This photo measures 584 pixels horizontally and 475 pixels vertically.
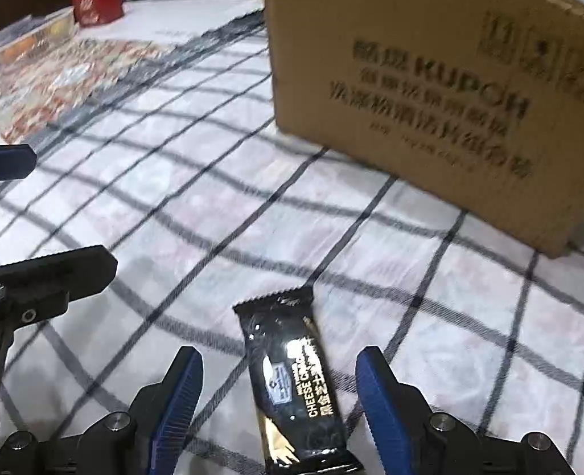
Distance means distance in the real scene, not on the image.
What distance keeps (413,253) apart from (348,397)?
9.3cm

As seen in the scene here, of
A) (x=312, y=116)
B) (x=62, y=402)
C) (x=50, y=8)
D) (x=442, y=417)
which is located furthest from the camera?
(x=50, y=8)

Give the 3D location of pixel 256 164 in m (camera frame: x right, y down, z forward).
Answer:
(-0.026, -0.054, 0.255)

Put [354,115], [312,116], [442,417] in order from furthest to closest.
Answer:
[312,116] > [354,115] > [442,417]

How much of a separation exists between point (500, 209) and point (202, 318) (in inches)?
7.53

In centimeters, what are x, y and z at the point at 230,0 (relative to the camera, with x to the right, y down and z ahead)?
(-13.4, -54.4, 66.0)

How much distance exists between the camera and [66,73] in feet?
1.53

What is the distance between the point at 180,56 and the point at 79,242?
328 millimetres

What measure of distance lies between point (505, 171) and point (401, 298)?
0.10 metres

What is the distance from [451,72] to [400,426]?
168 mm

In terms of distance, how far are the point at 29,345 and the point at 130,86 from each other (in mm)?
329

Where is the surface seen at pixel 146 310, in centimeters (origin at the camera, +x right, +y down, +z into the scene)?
(-8.1, 4.0, 18.0)

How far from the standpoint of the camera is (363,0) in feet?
0.51

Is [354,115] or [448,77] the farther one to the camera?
[354,115]

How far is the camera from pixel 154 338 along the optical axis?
17.0 centimetres

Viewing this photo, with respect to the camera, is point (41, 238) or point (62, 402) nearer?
point (62, 402)

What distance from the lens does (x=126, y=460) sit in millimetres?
61

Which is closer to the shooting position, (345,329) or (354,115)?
(345,329)

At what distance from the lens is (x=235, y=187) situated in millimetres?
240

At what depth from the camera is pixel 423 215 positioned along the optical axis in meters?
0.22

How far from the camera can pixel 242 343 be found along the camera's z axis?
16.8 centimetres

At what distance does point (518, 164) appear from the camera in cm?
16.7

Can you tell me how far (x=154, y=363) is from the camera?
0.16 metres
